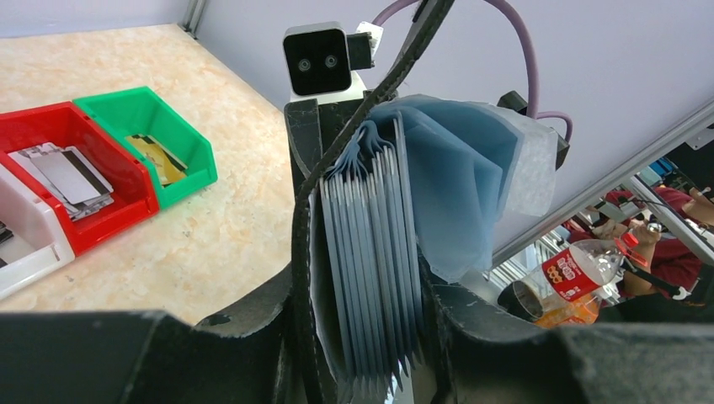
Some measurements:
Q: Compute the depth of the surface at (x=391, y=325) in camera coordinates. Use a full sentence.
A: The surface at (x=391, y=325) lies at roughly 9.9 centimetres from the camera.
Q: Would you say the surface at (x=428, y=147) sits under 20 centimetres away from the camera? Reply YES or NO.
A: YES.
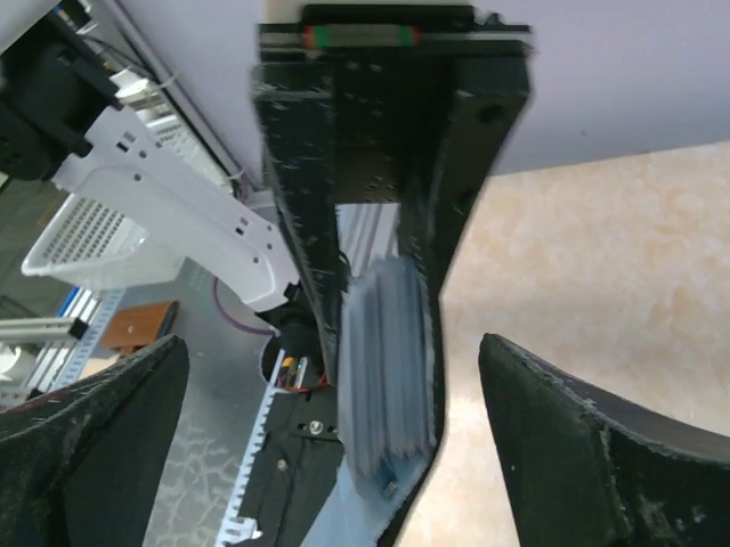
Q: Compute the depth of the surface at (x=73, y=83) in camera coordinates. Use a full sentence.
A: The surface at (x=73, y=83) lies at roughly 32.5 centimetres from the camera.
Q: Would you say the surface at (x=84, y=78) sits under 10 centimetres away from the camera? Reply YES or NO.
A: NO.
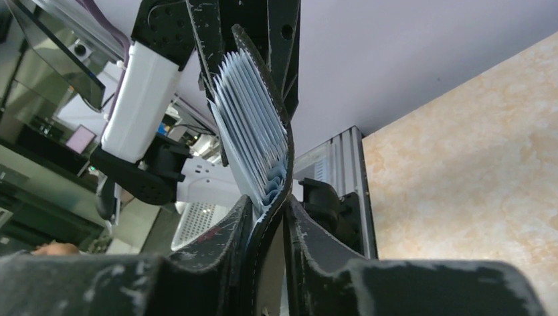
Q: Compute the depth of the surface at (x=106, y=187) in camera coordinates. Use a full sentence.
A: The surface at (x=106, y=187) lies at roughly 55.0 centimetres from the camera.
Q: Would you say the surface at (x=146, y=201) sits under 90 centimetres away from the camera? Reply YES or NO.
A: YES.
